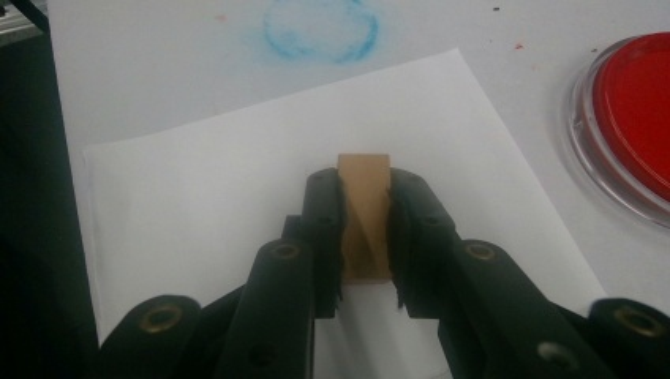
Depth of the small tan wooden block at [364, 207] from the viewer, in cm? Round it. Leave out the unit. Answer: 10
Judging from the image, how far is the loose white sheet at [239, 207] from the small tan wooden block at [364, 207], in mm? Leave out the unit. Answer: 45
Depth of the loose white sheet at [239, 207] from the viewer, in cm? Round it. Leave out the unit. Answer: 12
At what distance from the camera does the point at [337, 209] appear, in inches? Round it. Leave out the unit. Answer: 3
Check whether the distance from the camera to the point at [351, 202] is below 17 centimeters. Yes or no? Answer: Yes
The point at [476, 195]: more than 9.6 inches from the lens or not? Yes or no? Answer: No
